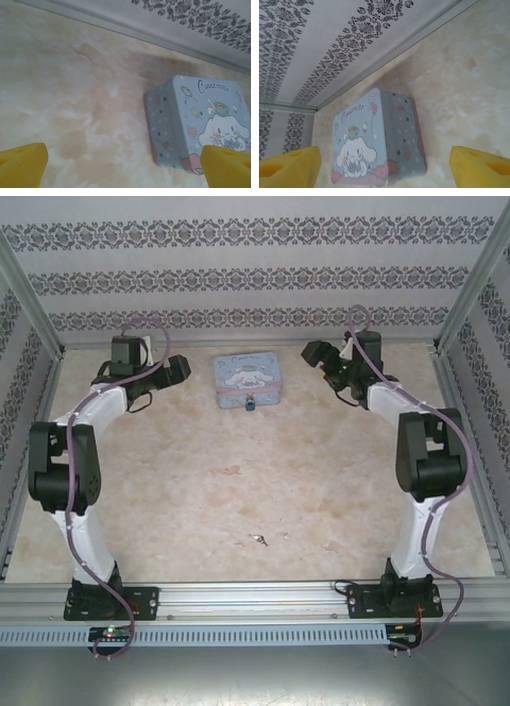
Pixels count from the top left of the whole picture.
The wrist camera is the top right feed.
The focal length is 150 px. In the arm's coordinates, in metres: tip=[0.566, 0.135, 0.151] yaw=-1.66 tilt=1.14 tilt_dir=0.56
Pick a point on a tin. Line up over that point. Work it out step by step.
Tin: pixel (376, 137)
Going straight down, the gripper lands at: (481, 152)
Error right in the image: about -0.094 m
Error up in the image: about 0.020 m
Image right, in the arm's axes = (cos(yaw), sin(yaw)) = (cos(-1.66), sin(-1.66)) = (-0.089, -0.996)
Image up, in the arm's axes = (-sin(yaw), cos(yaw)) = (0.996, -0.089)
Move = error right * image right + error up * image up = -0.094 * (-0.089, -0.996) + 0.020 * (0.996, -0.089) = (0.028, 0.092) m
New position = tip + move = (0.566, 0.135) + (0.028, 0.092) = (0.594, 0.227) m
Distance to move = sqrt(0.028^2 + 0.092^2) = 0.096 m
Lined up before moving (within 0.02 m)? 0.096 >= 0.02, so no
